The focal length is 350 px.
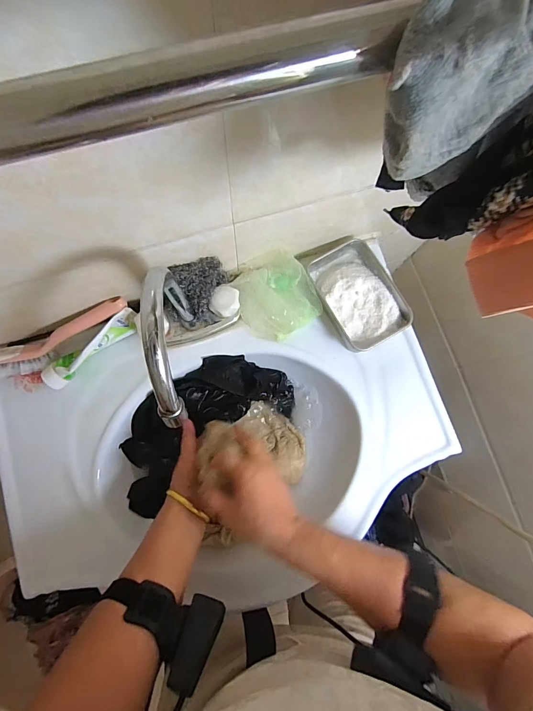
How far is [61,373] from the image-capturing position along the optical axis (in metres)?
0.462

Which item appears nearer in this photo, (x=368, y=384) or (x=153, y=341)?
(x=153, y=341)

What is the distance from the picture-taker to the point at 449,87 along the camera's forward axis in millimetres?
104

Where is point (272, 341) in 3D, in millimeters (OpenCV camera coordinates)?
(9, -21, 512)

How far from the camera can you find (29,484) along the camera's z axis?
0.464 meters

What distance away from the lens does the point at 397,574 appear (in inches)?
11.88

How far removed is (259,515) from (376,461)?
217mm

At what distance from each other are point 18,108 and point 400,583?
14.87 inches

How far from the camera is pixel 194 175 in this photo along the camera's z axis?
0.959 ft

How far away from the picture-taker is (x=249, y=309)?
514 millimetres

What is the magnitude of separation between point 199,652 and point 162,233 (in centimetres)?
40.1

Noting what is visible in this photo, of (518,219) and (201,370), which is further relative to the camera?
(201,370)

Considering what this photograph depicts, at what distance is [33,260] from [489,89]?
362 millimetres

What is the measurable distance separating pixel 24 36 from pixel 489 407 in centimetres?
75.3

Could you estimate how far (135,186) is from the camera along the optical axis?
28.4 centimetres

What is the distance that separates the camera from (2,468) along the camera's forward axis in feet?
1.522

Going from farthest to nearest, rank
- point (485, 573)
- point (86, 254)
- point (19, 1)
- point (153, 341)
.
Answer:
point (485, 573), point (86, 254), point (153, 341), point (19, 1)

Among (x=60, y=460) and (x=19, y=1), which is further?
(x=60, y=460)

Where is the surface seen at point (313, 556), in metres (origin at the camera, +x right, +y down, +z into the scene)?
(0.043, 0.184, 0.321)

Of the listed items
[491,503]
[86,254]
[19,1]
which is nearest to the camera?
[19,1]

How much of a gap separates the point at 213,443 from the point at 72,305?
253 millimetres

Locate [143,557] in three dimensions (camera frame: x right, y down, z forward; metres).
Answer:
(-0.128, 0.210, 0.365)

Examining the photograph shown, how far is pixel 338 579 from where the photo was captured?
311mm
